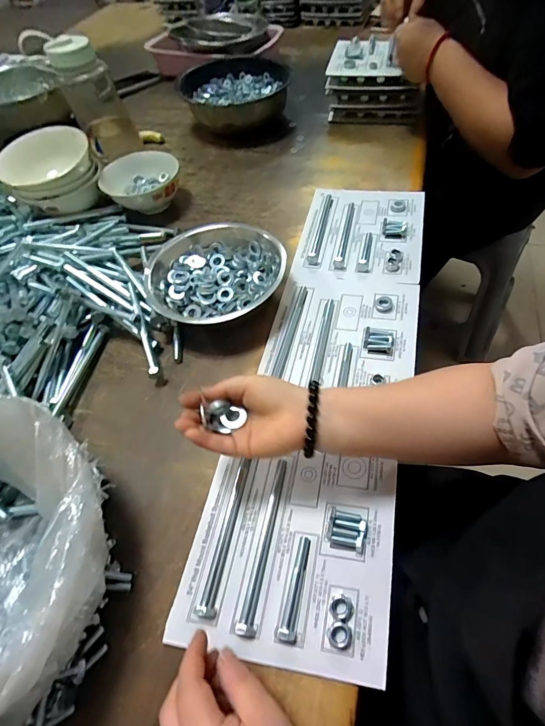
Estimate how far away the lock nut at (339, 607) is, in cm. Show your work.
Edge pixels: (341, 595), (341, 622)
Physical span ~ 2.3 cm
Apparent span = 622 - 595 = 27 px
Focal length ~ 360 px
Depth = focal length * physical span / apparent span = 360 * 2.3 / 27 = 30.7 cm
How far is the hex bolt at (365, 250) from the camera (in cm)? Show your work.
Edge pixels: (368, 232), (362, 273)
Physical span ~ 6.2 cm
Apparent span = sqrt((368 - 362)**2 + (273 - 232)**2) = 41 px
Depth = focal length * physical span / apparent span = 360 * 6.2 / 41 = 54.4 cm
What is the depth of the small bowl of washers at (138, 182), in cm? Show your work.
Edge pixels: (97, 182), (178, 182)
Physical span ~ 14.0 cm
Apparent span = 178 - 97 = 81 px
Depth = focal length * physical span / apparent span = 360 * 14.0 / 81 = 62.2 cm
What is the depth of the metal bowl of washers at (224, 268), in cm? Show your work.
Edge pixels: (144, 273), (285, 273)
Physical span ~ 19.3 cm
Apparent span = 285 - 144 = 141 px
Depth = focal length * physical span / apparent span = 360 * 19.3 / 141 = 49.3 cm
